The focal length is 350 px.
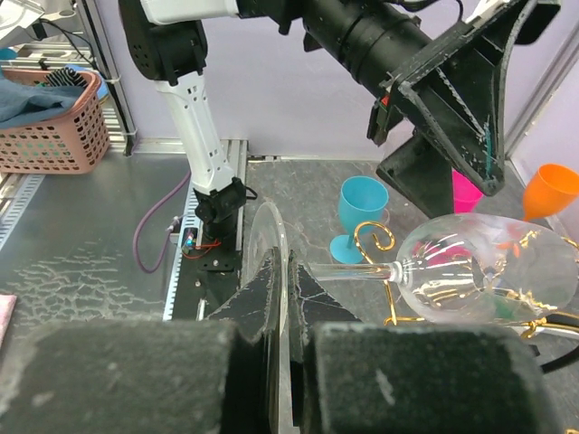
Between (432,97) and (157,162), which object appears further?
(157,162)

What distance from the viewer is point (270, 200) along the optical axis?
81.1 cm

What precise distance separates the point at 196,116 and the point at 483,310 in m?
0.462

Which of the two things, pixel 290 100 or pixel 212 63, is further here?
pixel 290 100

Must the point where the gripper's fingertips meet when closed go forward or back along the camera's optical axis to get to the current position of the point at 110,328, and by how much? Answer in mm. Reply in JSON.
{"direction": "back", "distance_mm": 115}

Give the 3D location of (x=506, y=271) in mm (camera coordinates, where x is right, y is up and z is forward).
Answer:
(111, -28, 180)

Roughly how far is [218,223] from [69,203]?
0.363 metres

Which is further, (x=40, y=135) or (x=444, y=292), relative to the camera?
(x=40, y=135)

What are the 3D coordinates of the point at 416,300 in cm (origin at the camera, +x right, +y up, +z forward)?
(6.8, -4.4, 18.9)

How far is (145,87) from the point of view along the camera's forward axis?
32.15 inches

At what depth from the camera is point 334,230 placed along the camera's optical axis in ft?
2.499

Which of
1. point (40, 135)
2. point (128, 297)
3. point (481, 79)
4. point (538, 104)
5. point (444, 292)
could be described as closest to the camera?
point (444, 292)

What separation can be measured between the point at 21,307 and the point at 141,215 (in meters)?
0.266

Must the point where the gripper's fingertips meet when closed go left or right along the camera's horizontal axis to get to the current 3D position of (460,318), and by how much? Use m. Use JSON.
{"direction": "right", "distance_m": 0.093}

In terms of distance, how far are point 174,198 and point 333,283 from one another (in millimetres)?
401

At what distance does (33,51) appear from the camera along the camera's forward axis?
3.763 feet

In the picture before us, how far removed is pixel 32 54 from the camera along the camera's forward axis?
1.131m

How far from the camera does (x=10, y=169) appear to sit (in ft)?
2.604

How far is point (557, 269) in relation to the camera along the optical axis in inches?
7.38

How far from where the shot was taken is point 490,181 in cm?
20.0

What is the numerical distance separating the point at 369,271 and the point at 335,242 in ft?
1.805

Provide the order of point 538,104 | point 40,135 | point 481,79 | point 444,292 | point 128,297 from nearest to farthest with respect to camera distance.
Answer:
point 444,292
point 481,79
point 128,297
point 40,135
point 538,104

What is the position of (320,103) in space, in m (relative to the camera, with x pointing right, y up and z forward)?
(0.078, 0.284, 0.872)

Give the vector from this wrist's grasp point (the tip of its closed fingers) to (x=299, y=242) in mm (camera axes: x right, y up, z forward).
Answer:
(24, -34, 585)

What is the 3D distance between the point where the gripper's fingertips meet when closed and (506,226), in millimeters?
126

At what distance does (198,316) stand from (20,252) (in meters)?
0.384

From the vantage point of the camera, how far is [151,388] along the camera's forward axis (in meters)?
0.031
